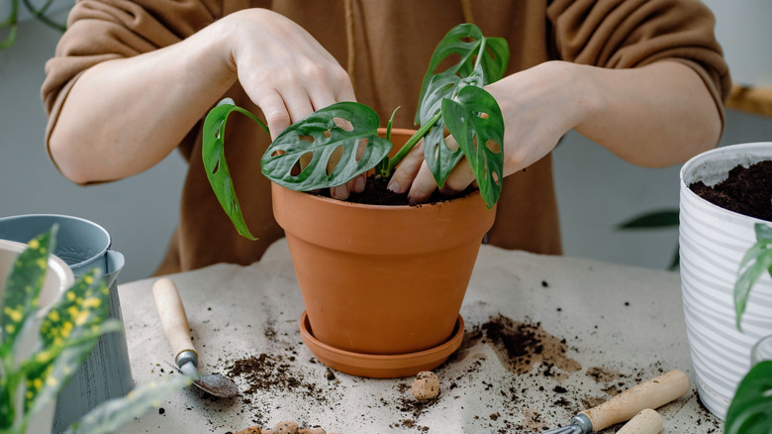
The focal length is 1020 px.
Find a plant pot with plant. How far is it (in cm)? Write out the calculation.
Pixel: (384, 247)
Edge pixels: (337, 369), (455, 27)
Apparent size = √((455 - 337)² + (369 - 27)²) = 362 px
Physical size ≈ 26.2 cm
Depth = focal length × physical size / apparent size = 1020 × 26.2 / 362 = 73.8 cm
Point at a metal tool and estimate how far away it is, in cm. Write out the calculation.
Pixel: (184, 340)
Edge pixels: (154, 282), (216, 395)
Apparent size = √((216 - 154)² + (395 - 282)²) = 129 px
Physical size ≈ 10.0 cm
Depth = focal length × physical size / apparent size = 1020 × 10.0 / 129 = 79.1 cm
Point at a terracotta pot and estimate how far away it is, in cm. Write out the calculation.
Pixel: (381, 271)
Edge pixels: (292, 261), (468, 280)
Apparent size = √((468 - 292)² + (280 - 261)²) = 177 px
Physical size ≈ 13.0 cm
Depth = focal length × physical size / apparent size = 1020 × 13.0 / 177 = 74.9 cm
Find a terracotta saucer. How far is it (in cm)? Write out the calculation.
Pixel: (381, 361)
Edge pixels: (312, 351), (452, 353)
Apparent size = √((452 - 312)² + (353 - 351)²) = 140 px
Physical size ≈ 10.8 cm
Depth = focal length × physical size / apparent size = 1020 × 10.8 / 140 = 78.7 cm
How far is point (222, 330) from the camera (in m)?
0.841
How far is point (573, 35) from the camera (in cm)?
104.1
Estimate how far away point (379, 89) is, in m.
1.079
